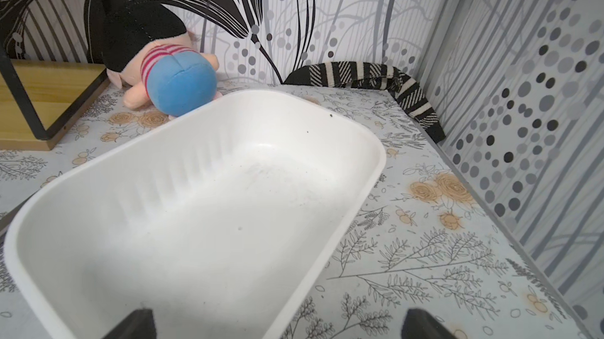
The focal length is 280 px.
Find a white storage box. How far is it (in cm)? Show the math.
Pixel: (198, 225)
Endpoints: (112, 327), (280, 92)
Apparent size = sqrt((280 - 112)**2 + (327 - 92)**2) = 289 px
Physical size ~ 23.3 cm
Distance from the camera = focal length * physical size / apparent size = 280 * 23.3 / 289 = 22.6 cm
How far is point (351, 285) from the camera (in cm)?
21.2
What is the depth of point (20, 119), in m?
0.320
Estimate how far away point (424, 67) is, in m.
0.486
